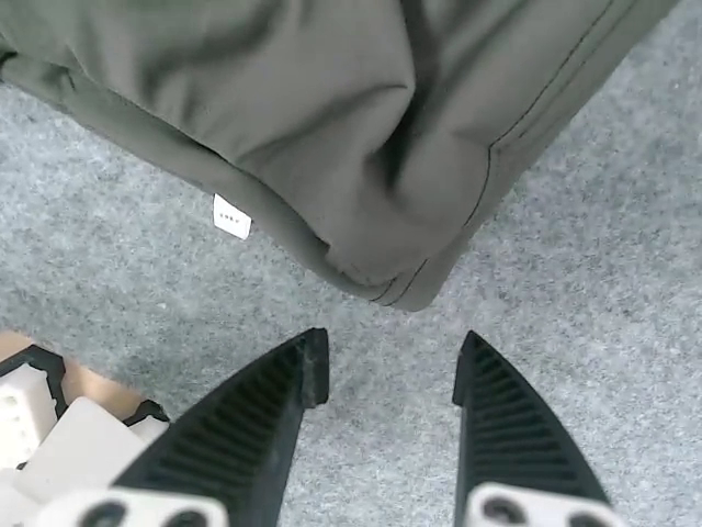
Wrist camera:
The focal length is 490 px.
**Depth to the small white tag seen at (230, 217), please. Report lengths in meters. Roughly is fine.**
Its depth is about 0.19 meters.

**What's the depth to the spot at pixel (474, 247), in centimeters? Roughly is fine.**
That's 20 centimeters.

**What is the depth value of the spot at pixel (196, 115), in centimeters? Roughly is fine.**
Depth: 17 centimeters.

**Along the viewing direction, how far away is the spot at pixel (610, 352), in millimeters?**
Roughly 221 millimeters.

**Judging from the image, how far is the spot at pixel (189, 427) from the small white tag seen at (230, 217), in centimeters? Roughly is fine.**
11 centimeters

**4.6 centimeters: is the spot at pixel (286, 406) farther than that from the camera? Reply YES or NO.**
YES.

